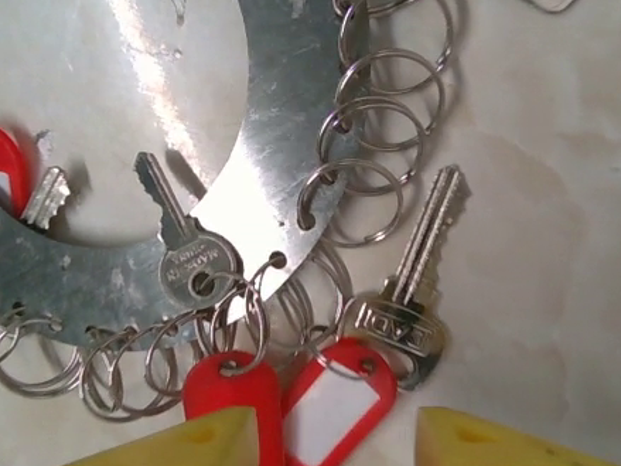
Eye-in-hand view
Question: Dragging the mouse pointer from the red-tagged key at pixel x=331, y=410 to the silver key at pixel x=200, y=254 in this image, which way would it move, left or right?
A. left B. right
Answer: A

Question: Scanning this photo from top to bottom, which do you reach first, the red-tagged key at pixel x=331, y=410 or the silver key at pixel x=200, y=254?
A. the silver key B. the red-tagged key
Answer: A

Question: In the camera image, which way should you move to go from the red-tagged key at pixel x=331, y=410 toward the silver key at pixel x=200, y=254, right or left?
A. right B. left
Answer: B

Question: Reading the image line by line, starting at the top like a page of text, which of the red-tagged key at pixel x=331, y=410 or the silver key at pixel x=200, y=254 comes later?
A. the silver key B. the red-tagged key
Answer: B

